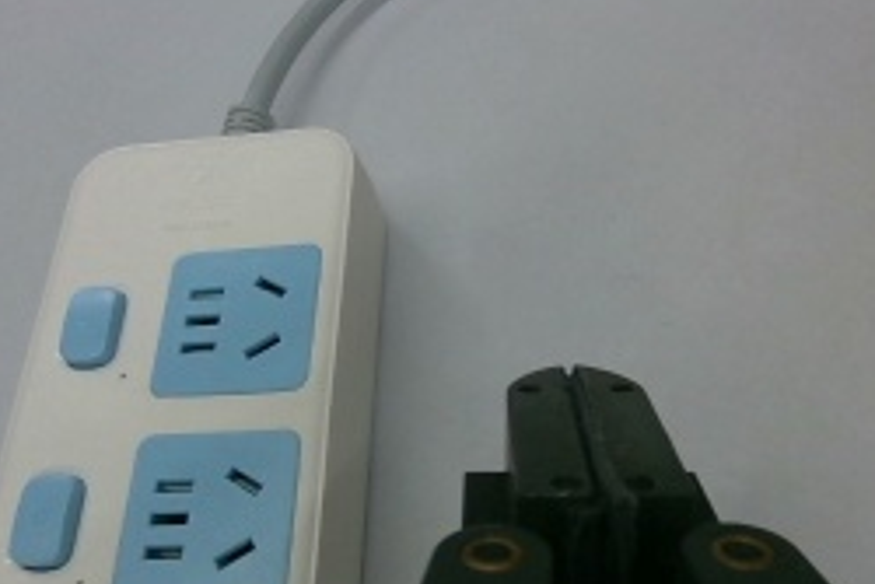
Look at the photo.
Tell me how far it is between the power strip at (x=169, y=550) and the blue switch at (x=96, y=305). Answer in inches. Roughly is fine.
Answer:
2 in
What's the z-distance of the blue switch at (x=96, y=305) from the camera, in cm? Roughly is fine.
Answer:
16 cm
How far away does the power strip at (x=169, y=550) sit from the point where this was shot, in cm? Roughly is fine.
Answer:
14 cm
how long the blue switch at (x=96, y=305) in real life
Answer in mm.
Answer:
19 mm
